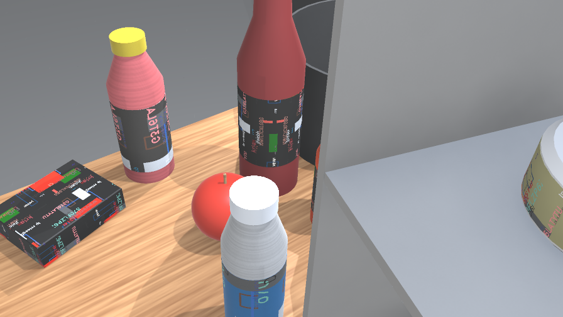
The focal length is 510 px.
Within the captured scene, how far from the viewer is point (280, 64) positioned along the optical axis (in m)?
0.417

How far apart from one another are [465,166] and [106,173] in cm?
38.1

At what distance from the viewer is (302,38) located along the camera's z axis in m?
0.603

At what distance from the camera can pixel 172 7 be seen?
270.6 centimetres

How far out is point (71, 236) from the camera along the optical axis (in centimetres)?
44.4

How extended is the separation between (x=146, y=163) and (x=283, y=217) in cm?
14.4

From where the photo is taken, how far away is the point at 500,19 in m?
0.237

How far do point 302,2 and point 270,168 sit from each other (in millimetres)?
1530

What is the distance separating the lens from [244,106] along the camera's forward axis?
0.450 metres

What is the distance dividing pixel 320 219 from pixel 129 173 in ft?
0.969

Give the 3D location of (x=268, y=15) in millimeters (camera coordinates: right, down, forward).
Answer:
(-10, -112, 401)

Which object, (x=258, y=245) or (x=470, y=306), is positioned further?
(x=258, y=245)

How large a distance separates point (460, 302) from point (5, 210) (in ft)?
1.305

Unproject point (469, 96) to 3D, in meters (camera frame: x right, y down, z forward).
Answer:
(0.097, -0.032, 0.262)

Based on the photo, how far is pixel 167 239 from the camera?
46.1 cm

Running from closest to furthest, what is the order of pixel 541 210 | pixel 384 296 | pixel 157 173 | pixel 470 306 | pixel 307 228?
pixel 470 306, pixel 541 210, pixel 384 296, pixel 307 228, pixel 157 173

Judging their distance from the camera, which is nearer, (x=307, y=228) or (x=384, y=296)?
(x=384, y=296)

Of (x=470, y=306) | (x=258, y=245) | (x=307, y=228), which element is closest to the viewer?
(x=470, y=306)

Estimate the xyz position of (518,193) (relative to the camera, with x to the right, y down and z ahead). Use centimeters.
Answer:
(11.6, 1.7, 25.0)

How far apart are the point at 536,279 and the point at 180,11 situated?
2.672m

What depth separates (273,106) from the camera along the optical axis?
1.437ft

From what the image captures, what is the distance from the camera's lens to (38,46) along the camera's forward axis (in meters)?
2.328
